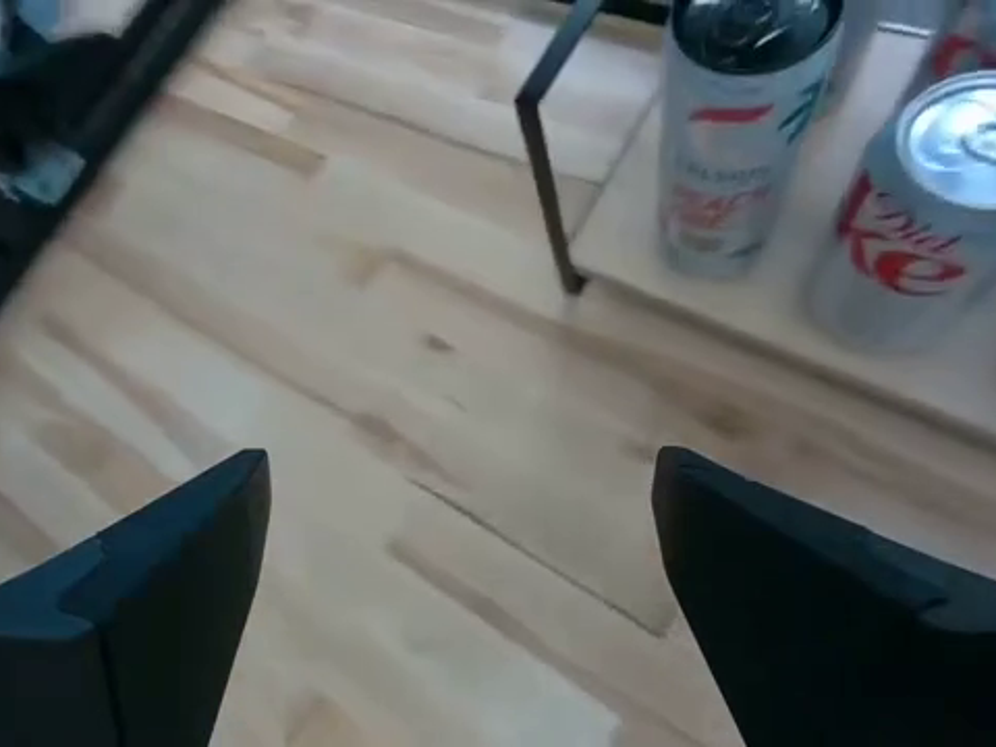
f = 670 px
How should the jaws travel relative to themselves to get to the can at (959, 196) in centimeters? No need to be exact. Don't use digits. right seventeen centimetres, up three centimetres and forward thirteen centimetres
If the gripper moves 30 centimetres in the direction it points, is it still short of the shelf board at (945, 382), or not? no
Check whether the shelf board at (945, 382) lies right of the TCP. yes
